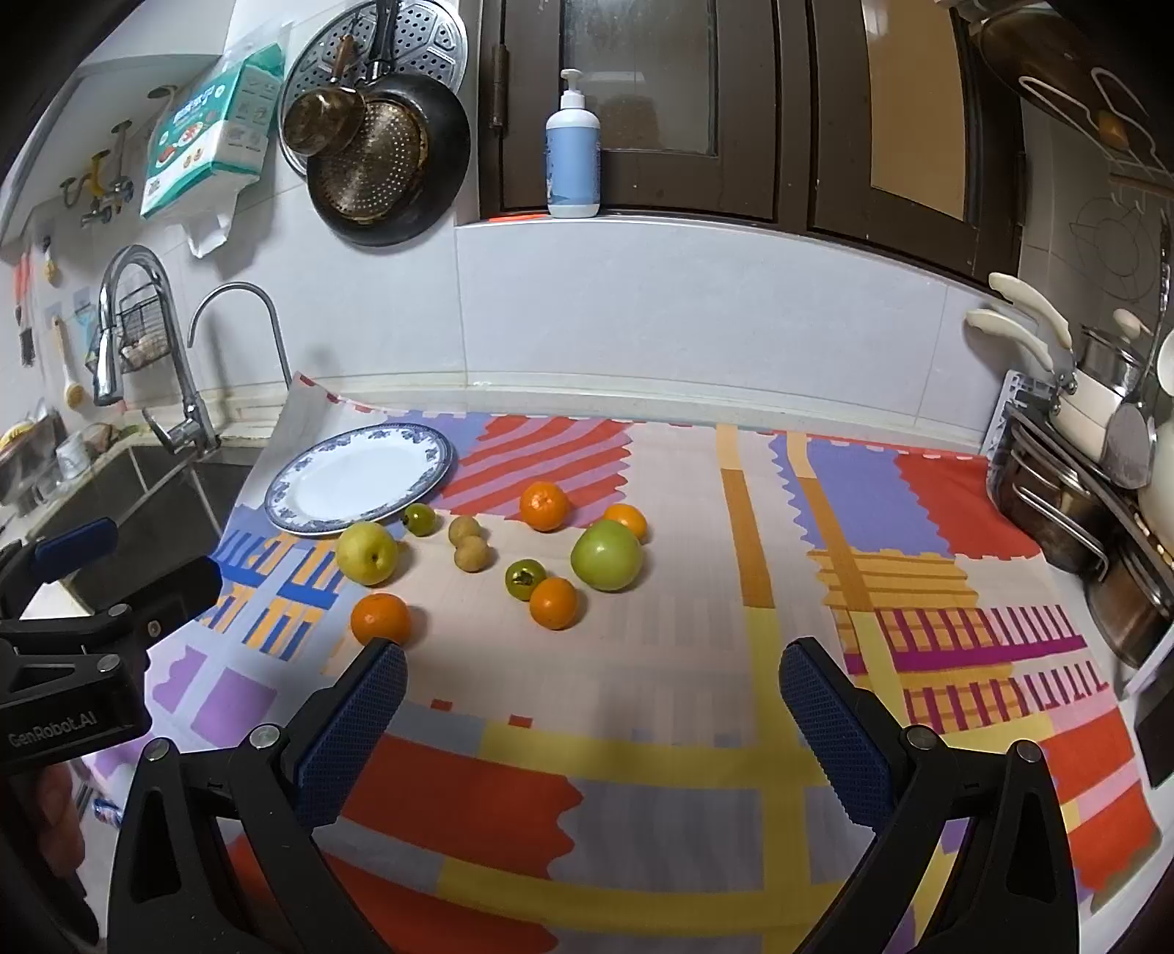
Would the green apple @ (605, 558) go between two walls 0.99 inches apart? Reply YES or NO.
NO
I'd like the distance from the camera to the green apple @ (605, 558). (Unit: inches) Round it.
approximately 12 inches
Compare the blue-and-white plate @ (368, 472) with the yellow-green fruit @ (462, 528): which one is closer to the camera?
the yellow-green fruit
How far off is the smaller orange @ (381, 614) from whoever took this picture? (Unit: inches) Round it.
approximately 10 inches
